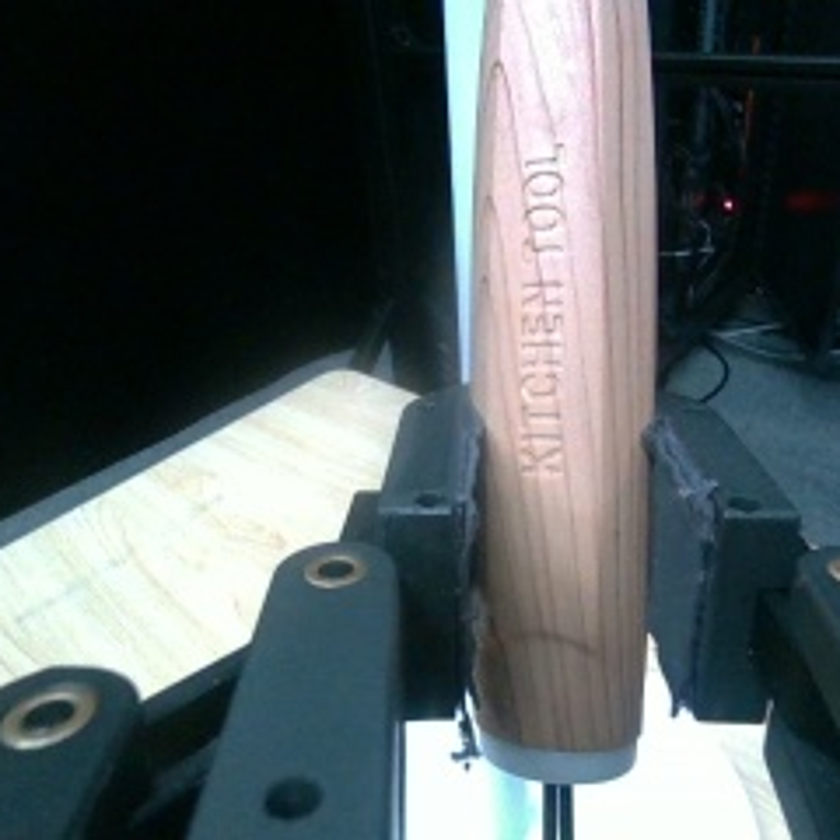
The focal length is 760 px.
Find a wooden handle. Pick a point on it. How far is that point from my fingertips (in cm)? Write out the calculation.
Where the fingertips would meet: pixel (538, 463), depth ~ 11.2 cm
Wooden handle: pixel (565, 183), depth ~ 8.7 cm
Forward = object depth - fingertip depth = 8.7 - 11.2 = -2.5 cm
Right of the fingertips ~ 0.1 cm
Down from the fingertips ~ -3.4 cm
Total distance = sqrt(forward**2 + right**2 + down**2) = sqrt((-2.5)**2 + 0.1**2 + (-3.4)**2) = 4.2 cm
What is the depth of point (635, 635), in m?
0.092
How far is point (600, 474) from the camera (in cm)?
8.9
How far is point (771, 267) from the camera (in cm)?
197.8
